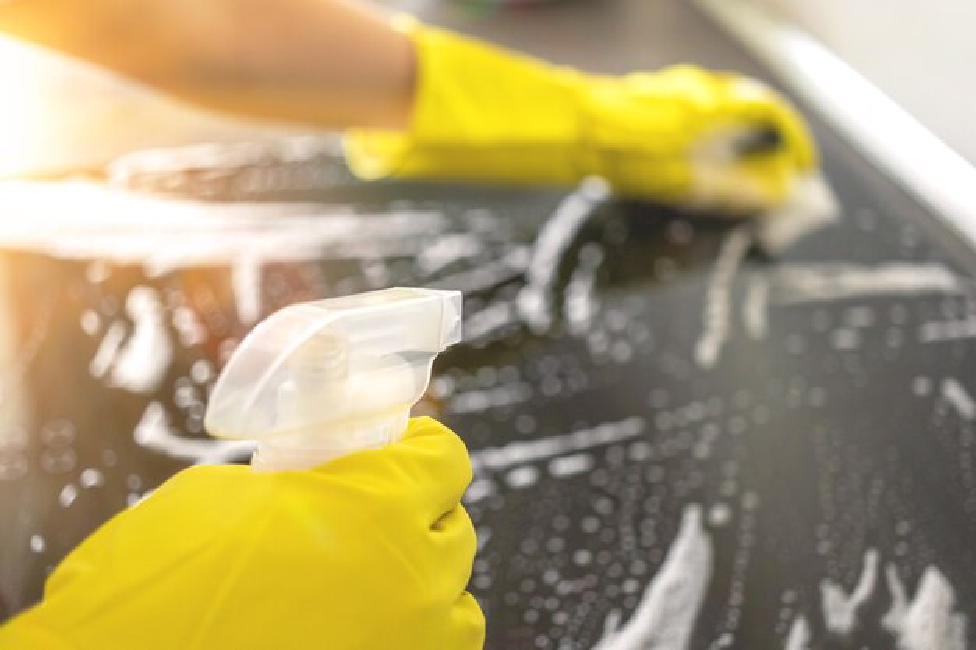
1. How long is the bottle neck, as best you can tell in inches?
Roughly 2.2 inches.
